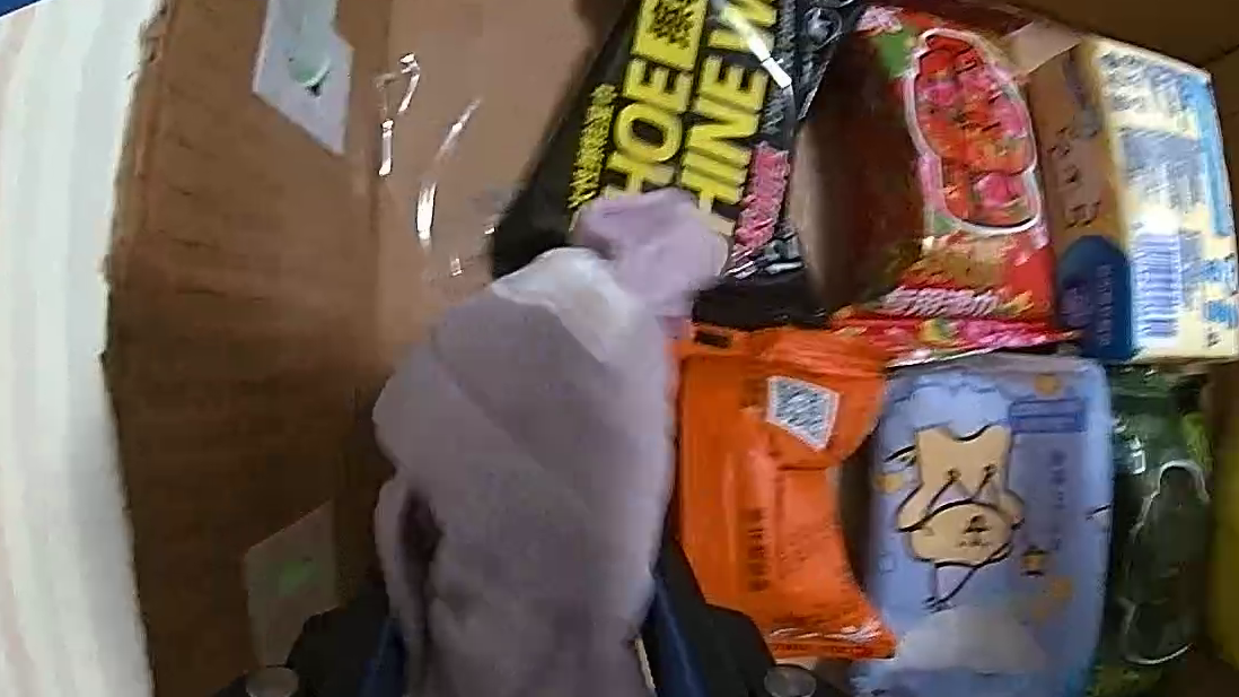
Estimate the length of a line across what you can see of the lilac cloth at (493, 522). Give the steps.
True size ≈ 3.9 cm
Edges: (377, 515), (661, 533)
Size in pixels = sqrt((661 - 377)^2 + (533 - 515)^2) = 285 px
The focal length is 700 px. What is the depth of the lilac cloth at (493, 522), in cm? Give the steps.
Distance = focal length * true size / size in pixels = 700 * 3.9 / 285 = 9.6 cm
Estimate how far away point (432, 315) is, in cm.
18.1
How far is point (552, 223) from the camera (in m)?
0.15
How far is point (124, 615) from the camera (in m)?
0.20
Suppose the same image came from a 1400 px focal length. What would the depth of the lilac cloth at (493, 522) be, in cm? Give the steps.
Distance = focal length * true size / size in pixels = 1400 * 3.9 / 285 = 19.2 cm
